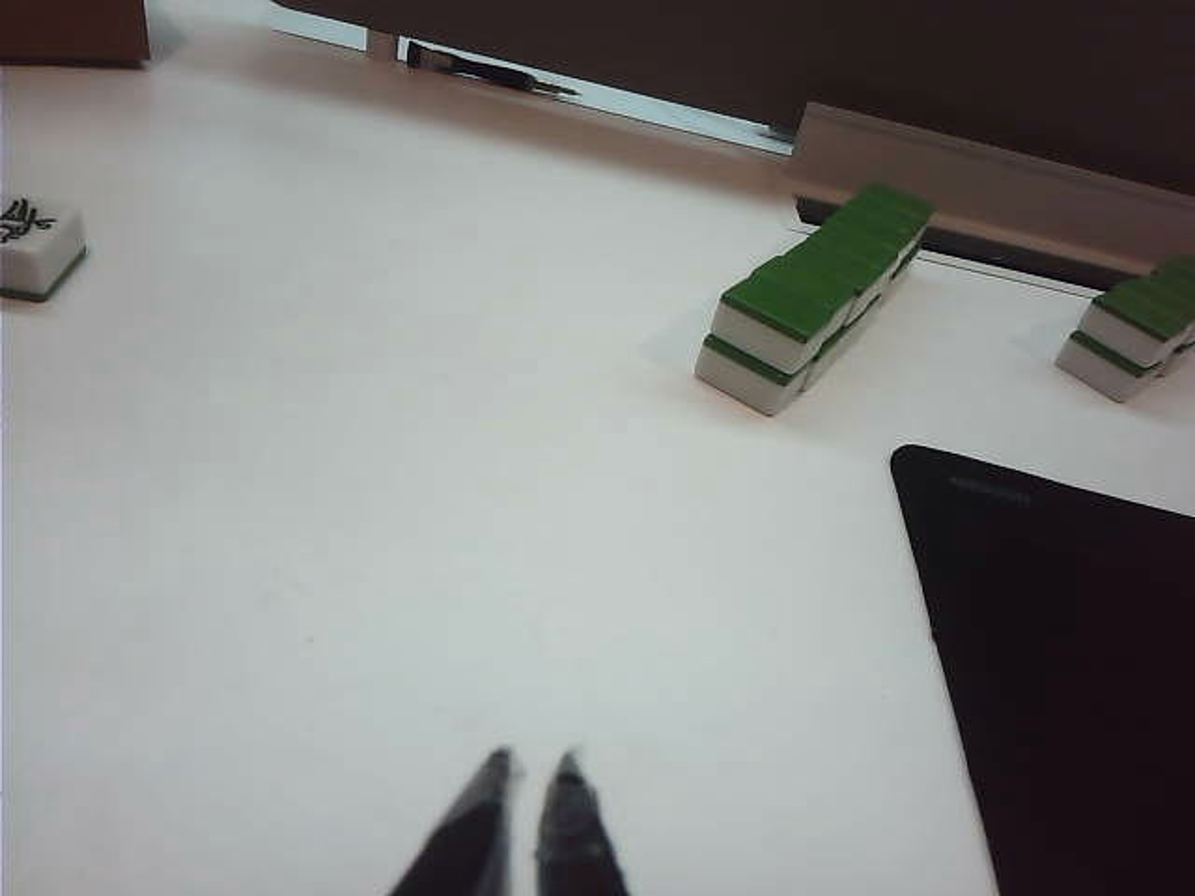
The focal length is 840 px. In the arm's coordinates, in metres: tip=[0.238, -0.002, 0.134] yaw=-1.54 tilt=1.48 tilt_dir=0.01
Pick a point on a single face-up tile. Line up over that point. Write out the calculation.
Single face-up tile: at (38, 245)
Where the gripper would land: below the picture
Gap right in the picture ≈ -0.198 m
Gap up in the picture ≈ 0.248 m
Picture right, in the arm's axes = (cos(yaw), sin(yaw)) = (cos(-1.54), sin(-1.54)) = (0.031, -1.000)
Picture up, in the arm's axes = (-sin(yaw), cos(yaw)) = (1.000, 0.031)
Move = gap right × picture right + gap up × picture up = -0.198 × (0.031, -1.000) + 0.248 × (1.000, 0.031) = (0.242, 0.206) m
Goal = tip + move = (0.238, -0.002) + (0.242, 0.206) = (0.480, 0.204) m
Distance to move = √(0.242² + 0.206²) = 0.318 m
Already lined up (within 0.02 m)? 0.318 ≥ 0.02, so no
